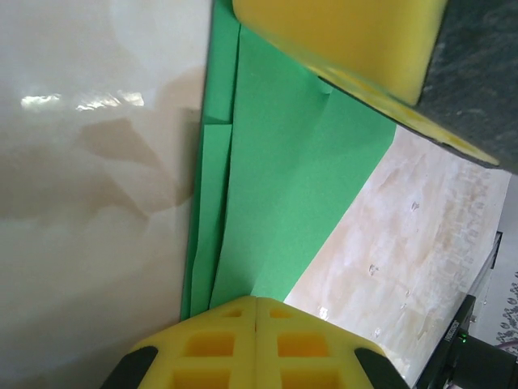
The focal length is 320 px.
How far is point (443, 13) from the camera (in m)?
0.035
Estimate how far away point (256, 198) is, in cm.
8.5
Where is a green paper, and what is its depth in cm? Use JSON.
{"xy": [216, 139], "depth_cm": 7.2}
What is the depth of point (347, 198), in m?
0.121
